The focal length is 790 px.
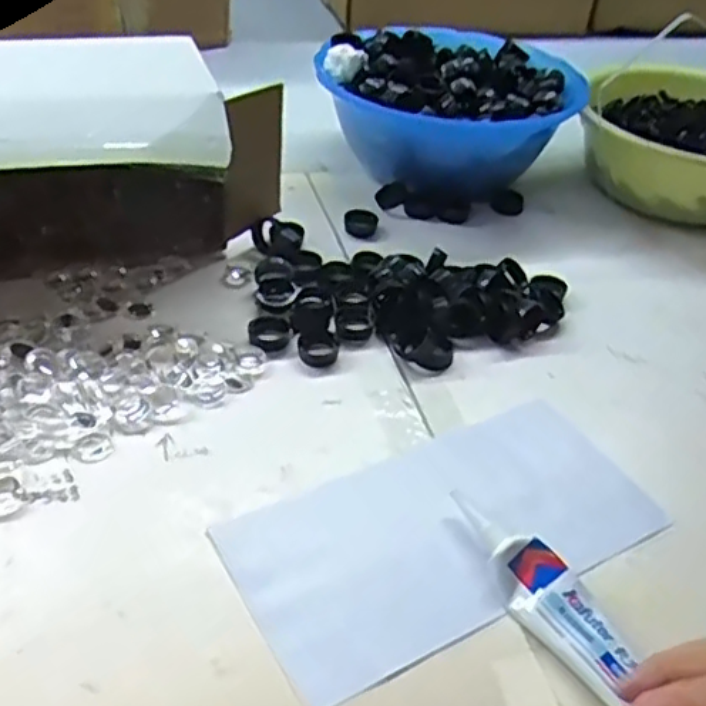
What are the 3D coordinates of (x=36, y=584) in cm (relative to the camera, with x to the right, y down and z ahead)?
(-15.5, 11.3, 38.8)

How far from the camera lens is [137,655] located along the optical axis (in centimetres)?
36.6

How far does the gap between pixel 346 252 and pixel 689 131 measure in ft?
1.251

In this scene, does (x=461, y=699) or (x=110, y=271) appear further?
(x=110, y=271)

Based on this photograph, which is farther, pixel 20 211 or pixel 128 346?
pixel 20 211

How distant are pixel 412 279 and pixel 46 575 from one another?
32.0cm

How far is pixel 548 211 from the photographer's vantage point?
0.713 m

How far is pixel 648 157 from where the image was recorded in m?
0.675

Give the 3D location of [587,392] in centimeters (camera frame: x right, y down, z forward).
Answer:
(15.8, 2.6, 53.7)

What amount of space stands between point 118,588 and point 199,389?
14.7cm

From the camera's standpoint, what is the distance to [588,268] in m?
0.631

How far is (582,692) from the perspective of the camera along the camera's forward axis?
365mm

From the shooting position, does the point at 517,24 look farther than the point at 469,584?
Yes

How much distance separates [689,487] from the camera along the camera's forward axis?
0.504m

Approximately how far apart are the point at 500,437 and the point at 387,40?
0.443m

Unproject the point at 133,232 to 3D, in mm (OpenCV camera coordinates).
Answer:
(-174, -95, 627)

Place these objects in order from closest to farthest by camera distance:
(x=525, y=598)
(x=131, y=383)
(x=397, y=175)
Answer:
(x=525, y=598) < (x=131, y=383) < (x=397, y=175)

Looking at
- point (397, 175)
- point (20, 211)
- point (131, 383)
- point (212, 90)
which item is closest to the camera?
point (131, 383)

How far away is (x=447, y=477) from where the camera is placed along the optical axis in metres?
0.453

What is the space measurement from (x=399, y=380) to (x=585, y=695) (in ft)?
0.740

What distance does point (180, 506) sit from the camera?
432 millimetres

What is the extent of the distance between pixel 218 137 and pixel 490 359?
239mm

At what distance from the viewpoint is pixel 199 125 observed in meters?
0.535
